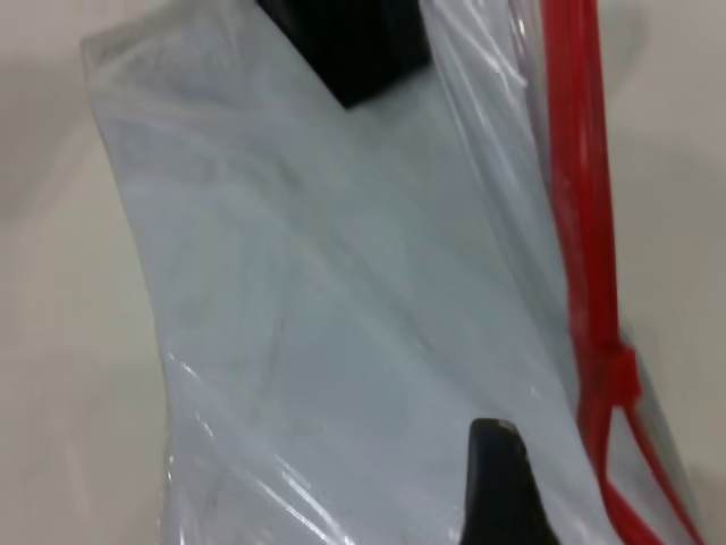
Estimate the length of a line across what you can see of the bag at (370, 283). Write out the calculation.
True span: about 20.4 cm
Edges: (155, 319), (611, 244)
Span in the image = sqrt((611 - 155)^2 + (319 - 244)^2) = 462 px
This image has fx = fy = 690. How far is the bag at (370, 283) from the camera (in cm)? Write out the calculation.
Depth = focal length * true span / span in the image = 690 * 20.4 / 462 = 30.5 cm
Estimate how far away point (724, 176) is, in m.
0.270
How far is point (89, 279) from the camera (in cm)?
34.1
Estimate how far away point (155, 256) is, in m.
0.334
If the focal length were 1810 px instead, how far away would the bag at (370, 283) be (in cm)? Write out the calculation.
Depth = focal length * true span / span in the image = 1810 * 20.4 / 462 = 79.9 cm
